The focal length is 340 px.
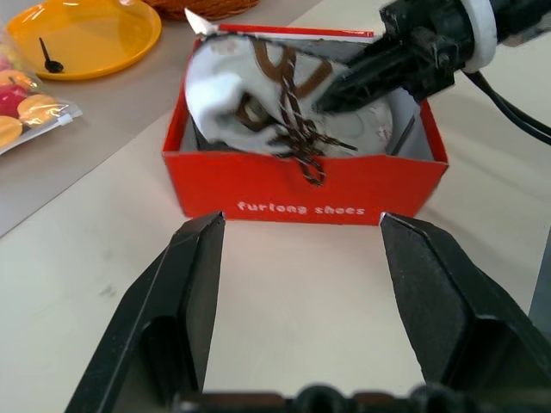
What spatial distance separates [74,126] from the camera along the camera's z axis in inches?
12.32

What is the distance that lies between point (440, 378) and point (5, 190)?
1.104 ft

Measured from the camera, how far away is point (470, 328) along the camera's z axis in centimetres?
6.0

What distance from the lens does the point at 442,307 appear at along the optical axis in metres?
0.068

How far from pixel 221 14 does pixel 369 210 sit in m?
0.331

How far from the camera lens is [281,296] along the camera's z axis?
0.770 feet

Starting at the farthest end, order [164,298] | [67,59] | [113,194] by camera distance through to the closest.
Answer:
[67,59] → [113,194] → [164,298]

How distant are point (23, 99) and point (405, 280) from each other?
0.319 metres

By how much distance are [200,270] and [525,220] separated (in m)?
0.311

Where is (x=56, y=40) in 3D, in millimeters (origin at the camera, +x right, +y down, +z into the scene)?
(-244, -188, 371)

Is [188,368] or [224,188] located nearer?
[188,368]

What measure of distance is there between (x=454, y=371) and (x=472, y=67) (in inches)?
7.33

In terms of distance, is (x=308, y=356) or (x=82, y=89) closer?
(x=308, y=356)

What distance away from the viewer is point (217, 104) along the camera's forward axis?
0.205 m

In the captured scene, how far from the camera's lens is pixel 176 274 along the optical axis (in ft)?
0.217

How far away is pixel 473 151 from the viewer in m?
0.325

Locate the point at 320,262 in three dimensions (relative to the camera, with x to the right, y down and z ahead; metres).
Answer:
(0.034, 0.041, 0.249)

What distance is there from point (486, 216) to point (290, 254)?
17.2 centimetres

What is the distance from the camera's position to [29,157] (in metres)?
0.295

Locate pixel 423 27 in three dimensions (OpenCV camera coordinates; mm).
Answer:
(81, -99, 182)

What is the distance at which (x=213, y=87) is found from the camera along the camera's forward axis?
0.207m

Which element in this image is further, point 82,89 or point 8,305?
point 82,89

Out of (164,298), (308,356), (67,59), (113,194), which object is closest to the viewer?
(164,298)
